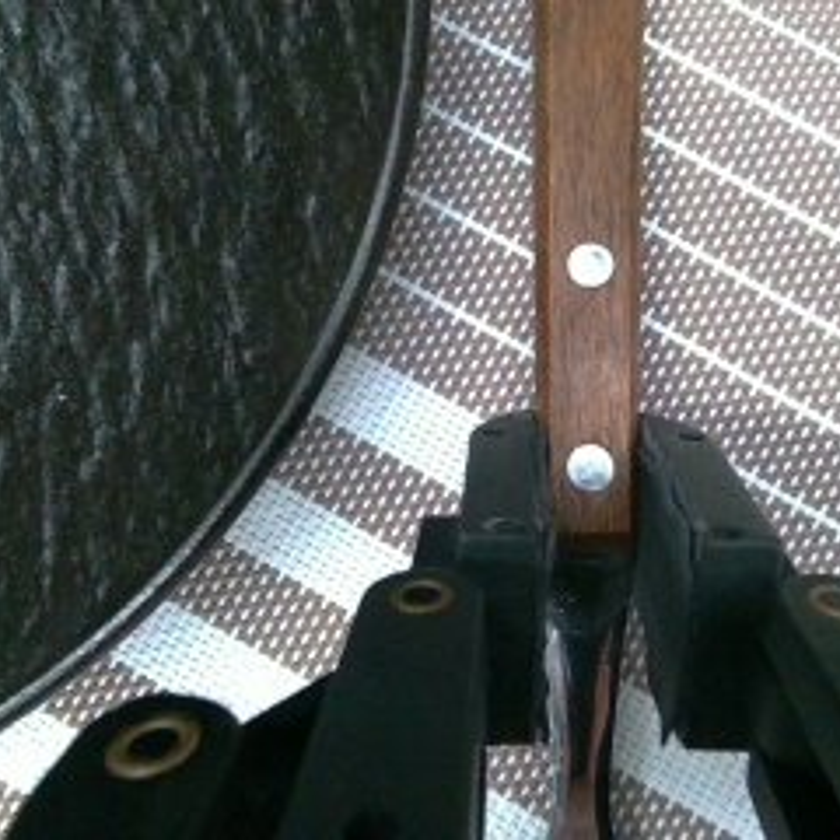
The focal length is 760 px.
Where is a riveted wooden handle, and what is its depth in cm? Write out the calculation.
Location: (575, 138)
Endpoints: (537, 267), (638, 267)
Span in pixels = 638 - 537 = 101 px
Real span ≈ 1.2 cm
Distance from the camera = focal length * real span / span in pixels = 760 * 1.2 / 101 = 9.0 cm
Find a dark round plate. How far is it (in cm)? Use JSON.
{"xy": [85, 183], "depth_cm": 10.5}
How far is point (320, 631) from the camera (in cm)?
11.3
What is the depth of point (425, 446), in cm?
11.5
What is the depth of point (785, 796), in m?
0.07
